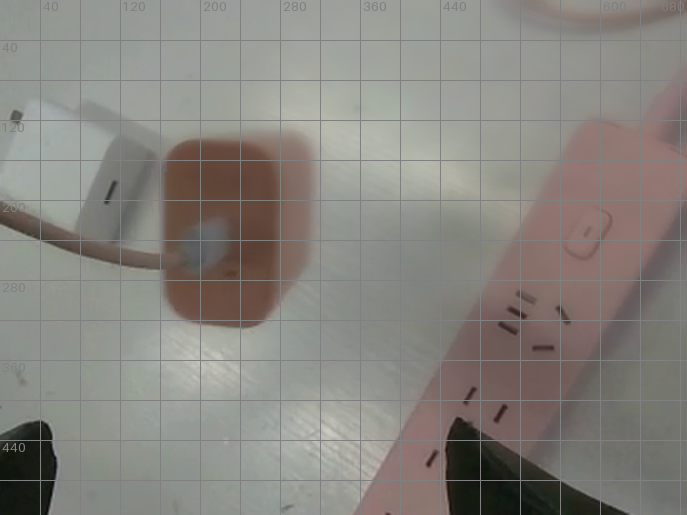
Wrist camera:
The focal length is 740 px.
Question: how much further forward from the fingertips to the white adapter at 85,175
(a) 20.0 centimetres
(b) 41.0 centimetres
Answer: a

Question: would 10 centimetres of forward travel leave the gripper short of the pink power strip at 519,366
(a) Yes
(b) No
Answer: b

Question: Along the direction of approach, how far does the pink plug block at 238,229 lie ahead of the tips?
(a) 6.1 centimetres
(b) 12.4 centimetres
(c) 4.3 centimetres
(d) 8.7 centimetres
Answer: c

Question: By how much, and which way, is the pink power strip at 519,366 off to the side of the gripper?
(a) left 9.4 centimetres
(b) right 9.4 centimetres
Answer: b

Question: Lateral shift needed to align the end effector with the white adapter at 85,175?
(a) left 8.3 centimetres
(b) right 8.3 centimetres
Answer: a

